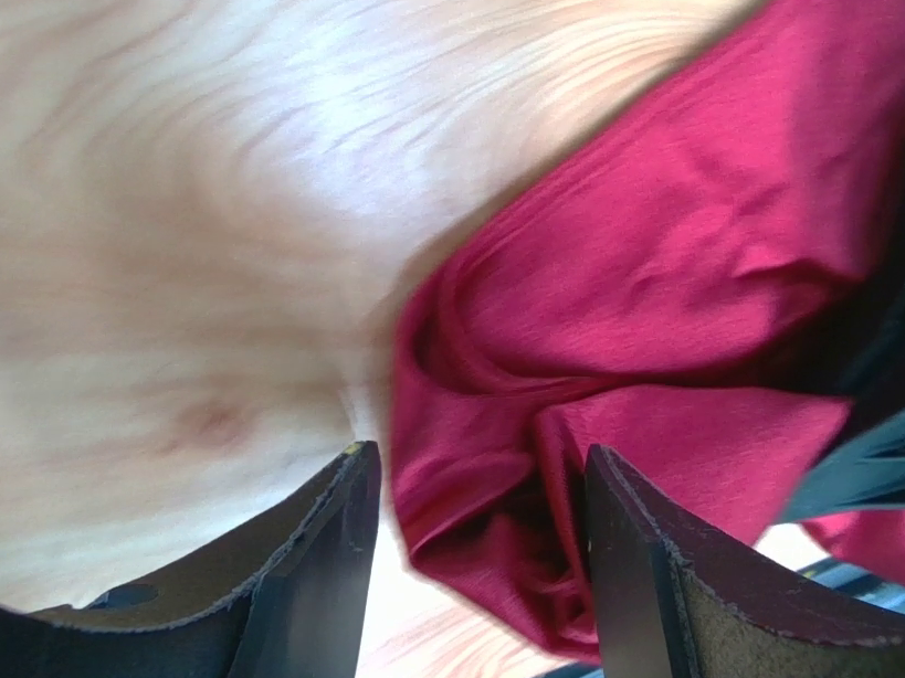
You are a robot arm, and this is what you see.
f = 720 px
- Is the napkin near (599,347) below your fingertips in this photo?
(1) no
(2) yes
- 1
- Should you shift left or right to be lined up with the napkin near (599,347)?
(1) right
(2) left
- 1
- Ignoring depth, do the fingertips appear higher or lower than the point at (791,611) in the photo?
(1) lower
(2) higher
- 2
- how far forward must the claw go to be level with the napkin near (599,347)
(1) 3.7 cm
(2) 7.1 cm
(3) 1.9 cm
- 1
